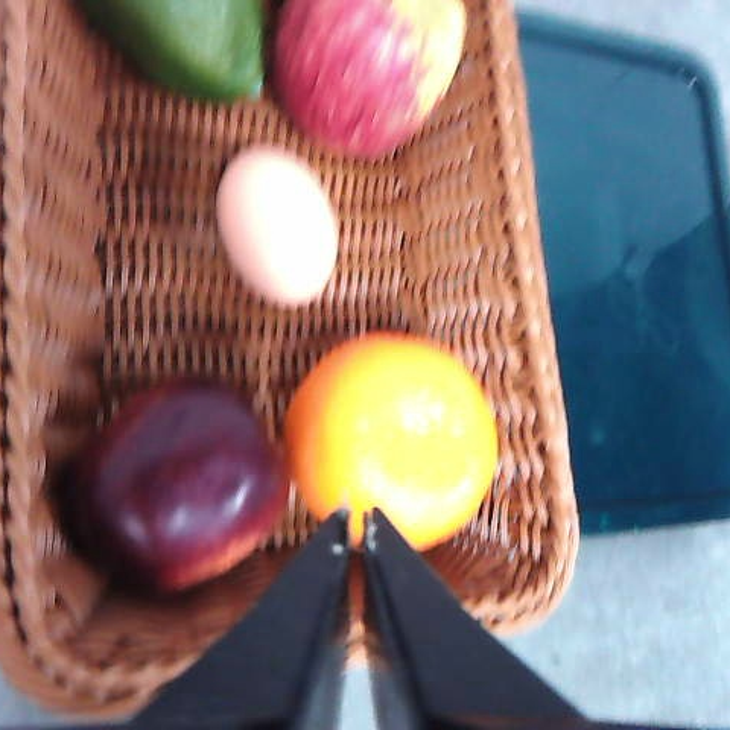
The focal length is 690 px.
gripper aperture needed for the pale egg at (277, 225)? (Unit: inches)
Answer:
1.7 inches
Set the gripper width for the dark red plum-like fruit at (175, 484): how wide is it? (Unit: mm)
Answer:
My estimate is 63 millimeters.
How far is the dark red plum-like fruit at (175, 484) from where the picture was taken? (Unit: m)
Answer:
The camera is 0.200 meters from the dark red plum-like fruit at (175, 484).
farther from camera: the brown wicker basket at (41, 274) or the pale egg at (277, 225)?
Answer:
The pale egg.
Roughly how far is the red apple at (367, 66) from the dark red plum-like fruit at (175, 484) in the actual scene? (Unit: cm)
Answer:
About 15.9 centimeters.
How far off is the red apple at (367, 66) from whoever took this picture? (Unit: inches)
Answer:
9.8 inches from the camera.
